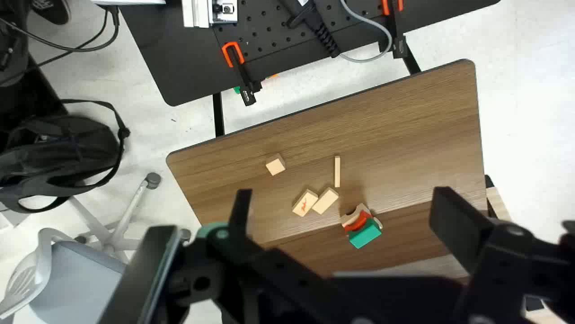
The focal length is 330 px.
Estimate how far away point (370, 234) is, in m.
0.678
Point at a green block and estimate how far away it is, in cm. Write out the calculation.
Position in the image: (362, 236)
Edges: (351, 242), (377, 224)
Apparent size = sqrt((377 - 351)^2 + (242 - 224)^2) = 32 px
Physical size ≈ 6.9 cm
Depth = focal length * physical size / apparent size = 330 * 6.9 / 32 = 71.2 cm
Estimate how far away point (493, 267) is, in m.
0.090
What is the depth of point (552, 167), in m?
1.489
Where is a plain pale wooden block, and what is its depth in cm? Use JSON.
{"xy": [338, 158], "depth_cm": 68.6}
